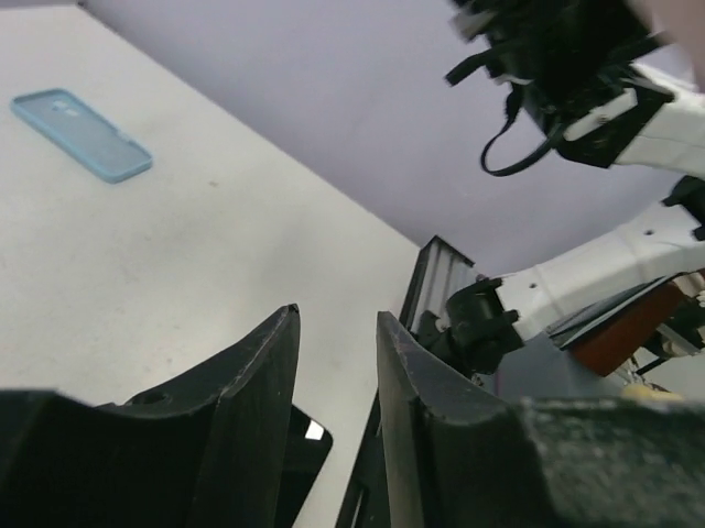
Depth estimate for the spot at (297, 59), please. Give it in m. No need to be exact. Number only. 0.70
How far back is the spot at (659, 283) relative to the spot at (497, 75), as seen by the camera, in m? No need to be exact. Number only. 0.42
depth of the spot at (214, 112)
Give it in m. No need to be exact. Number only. 0.70
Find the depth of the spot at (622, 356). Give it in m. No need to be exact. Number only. 0.77
